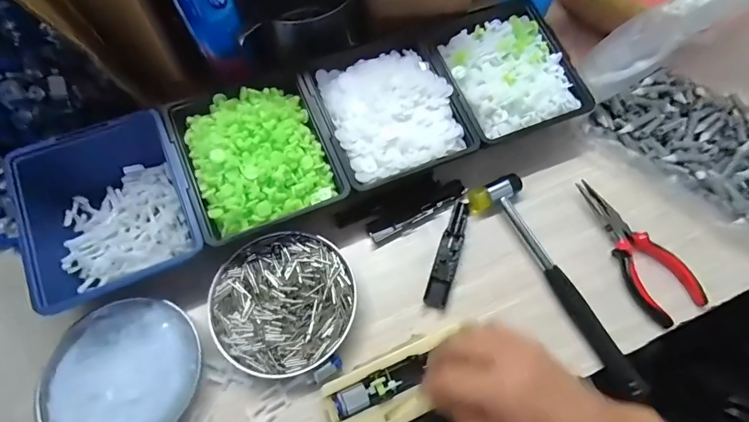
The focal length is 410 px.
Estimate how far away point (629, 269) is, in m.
0.42
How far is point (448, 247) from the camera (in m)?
0.42
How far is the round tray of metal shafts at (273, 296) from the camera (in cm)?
39.2
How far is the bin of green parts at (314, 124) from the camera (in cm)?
42.0
